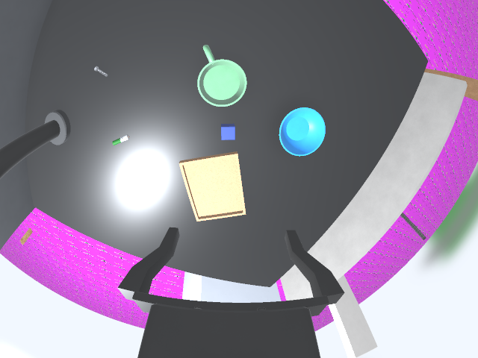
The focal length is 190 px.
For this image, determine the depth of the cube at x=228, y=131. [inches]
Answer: Roughly 14.6 in.
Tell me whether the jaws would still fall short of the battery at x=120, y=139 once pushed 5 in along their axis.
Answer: Yes.
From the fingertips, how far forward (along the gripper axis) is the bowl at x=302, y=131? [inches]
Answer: Roughly 11.5 in.
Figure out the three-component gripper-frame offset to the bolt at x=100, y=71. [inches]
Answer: 11.1 in to the left, then 7.0 in up, then 9.7 in forward.
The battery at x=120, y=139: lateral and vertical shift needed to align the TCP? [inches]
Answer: 9.9 in to the left, then 0.7 in up.
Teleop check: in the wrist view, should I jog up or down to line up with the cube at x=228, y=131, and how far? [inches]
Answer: 0.9 in up.
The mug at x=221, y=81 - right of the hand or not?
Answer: No.
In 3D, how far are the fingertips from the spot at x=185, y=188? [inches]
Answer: Roughly 12.7 in.
